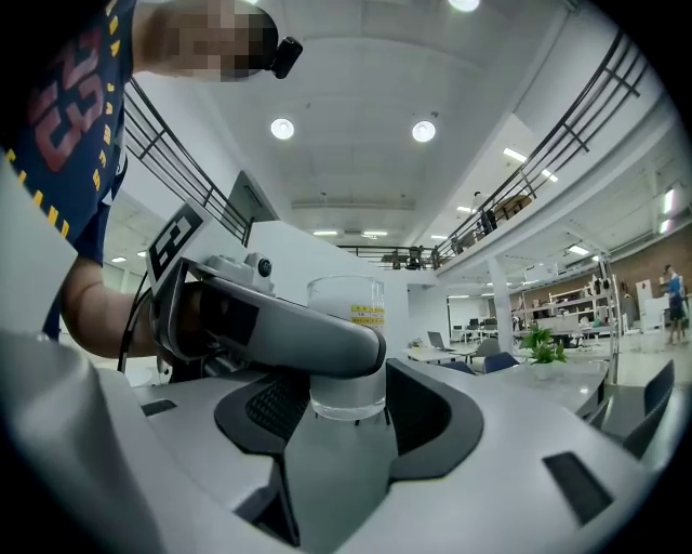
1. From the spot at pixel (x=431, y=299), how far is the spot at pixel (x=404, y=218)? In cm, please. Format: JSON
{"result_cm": 398.6}
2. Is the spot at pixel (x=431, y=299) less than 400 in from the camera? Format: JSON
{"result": true}
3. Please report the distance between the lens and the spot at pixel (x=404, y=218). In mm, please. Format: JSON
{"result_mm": 7315}
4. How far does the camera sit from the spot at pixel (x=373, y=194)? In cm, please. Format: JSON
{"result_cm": 623.0}
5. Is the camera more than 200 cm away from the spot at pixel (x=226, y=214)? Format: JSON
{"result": true}
